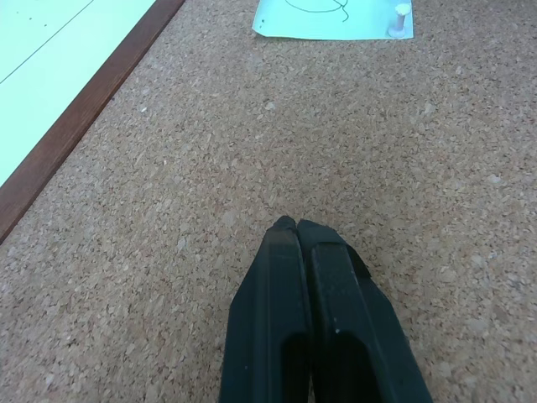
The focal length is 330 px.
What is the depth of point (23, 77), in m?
0.20
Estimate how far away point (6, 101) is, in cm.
18.6
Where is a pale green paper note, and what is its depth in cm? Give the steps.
Pixel: (332, 20)
Opposite edges: (254, 20), (395, 20)
Span in pixels = 395 - 254 = 141 px
Actual span ≈ 6.9 cm
Distance = focal length × actual span / span in pixels = 330 × 6.9 / 141 = 16.1 cm
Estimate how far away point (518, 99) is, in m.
0.12
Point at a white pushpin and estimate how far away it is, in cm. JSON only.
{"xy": [398, 28], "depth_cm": 14.7}
